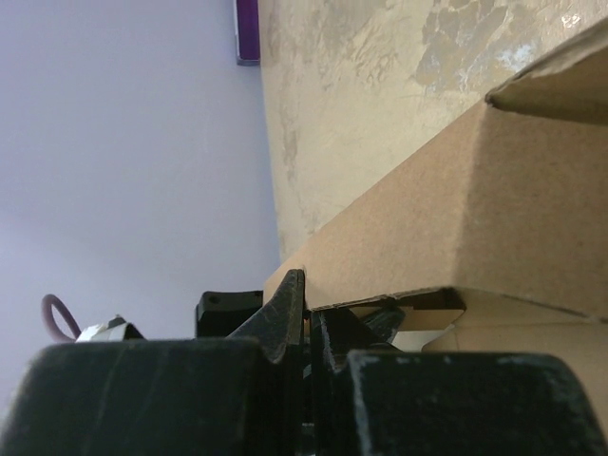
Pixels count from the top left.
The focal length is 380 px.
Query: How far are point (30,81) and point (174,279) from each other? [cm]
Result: Close to 42.2 cm.
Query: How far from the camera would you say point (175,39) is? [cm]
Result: 71.3 cm, roughly.
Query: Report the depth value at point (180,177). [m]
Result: It's about 0.713 m away.
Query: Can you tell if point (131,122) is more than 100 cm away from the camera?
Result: no
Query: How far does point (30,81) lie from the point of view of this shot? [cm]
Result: Point (30,81) sits about 63.8 cm away.
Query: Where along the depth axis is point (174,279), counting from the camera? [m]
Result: Around 0.706 m.
